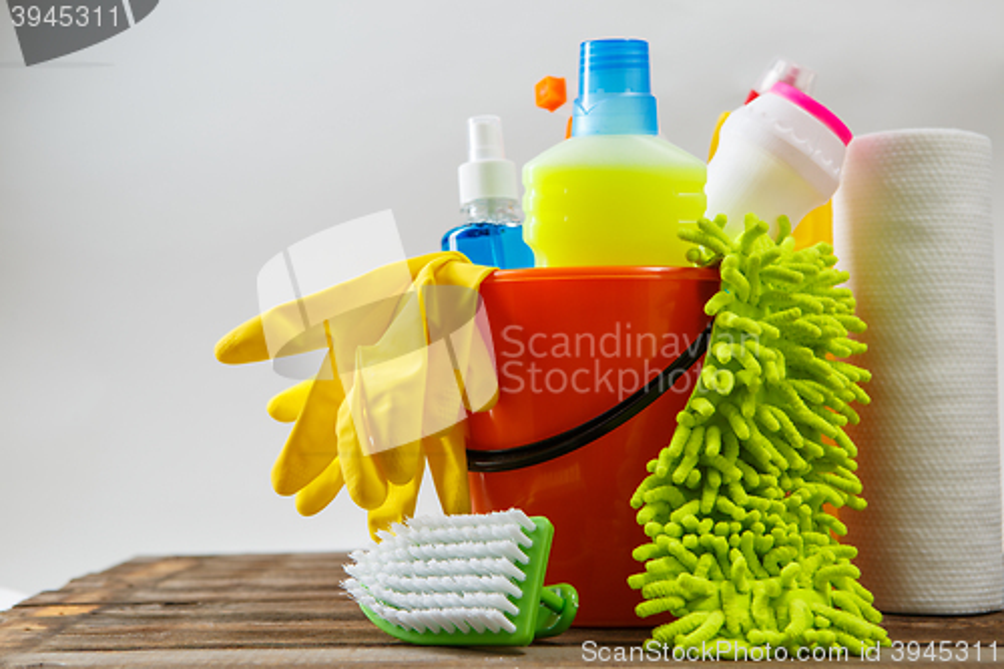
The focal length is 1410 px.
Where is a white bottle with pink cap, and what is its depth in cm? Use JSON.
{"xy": [776, 159], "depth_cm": 78.1}
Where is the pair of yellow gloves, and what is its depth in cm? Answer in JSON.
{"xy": [380, 384], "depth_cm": 71.3}
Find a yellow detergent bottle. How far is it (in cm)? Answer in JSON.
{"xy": [613, 173], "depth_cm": 75.4}
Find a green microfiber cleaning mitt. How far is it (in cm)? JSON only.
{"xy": [762, 461], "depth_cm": 70.6}
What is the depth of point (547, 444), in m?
0.744
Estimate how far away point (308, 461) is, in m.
0.731
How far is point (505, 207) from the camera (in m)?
0.850
